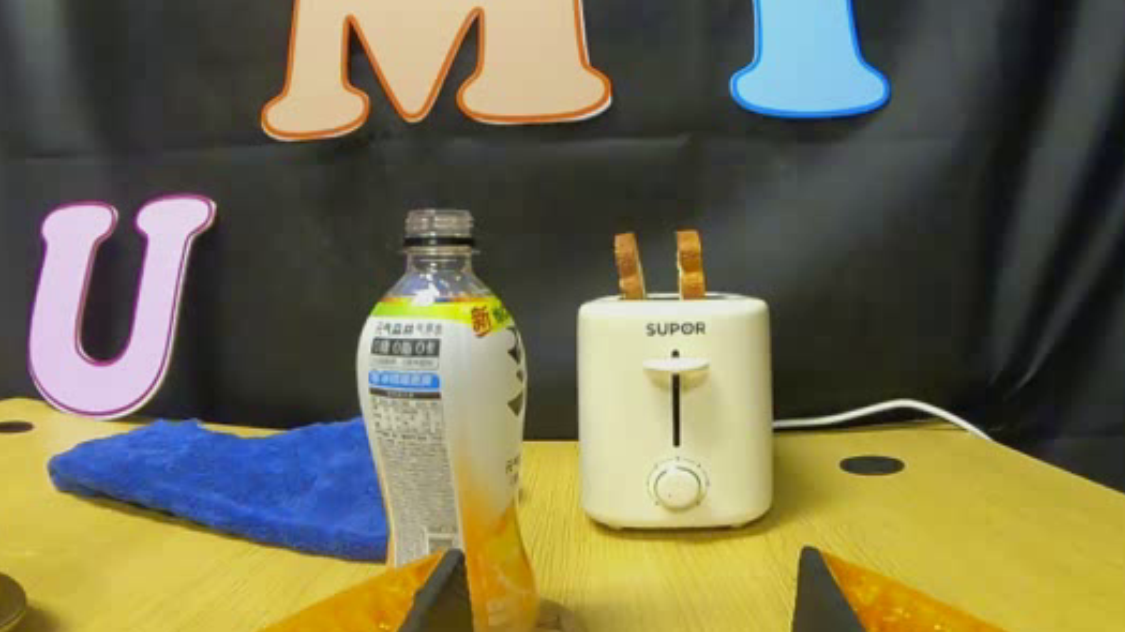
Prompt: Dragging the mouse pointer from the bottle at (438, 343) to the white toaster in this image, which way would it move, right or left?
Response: right

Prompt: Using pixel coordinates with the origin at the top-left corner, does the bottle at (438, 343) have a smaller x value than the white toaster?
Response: yes

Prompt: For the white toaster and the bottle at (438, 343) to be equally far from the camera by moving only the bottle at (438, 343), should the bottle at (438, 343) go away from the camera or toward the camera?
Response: away from the camera

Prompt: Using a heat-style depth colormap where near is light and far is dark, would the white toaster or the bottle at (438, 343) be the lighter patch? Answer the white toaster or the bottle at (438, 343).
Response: the bottle

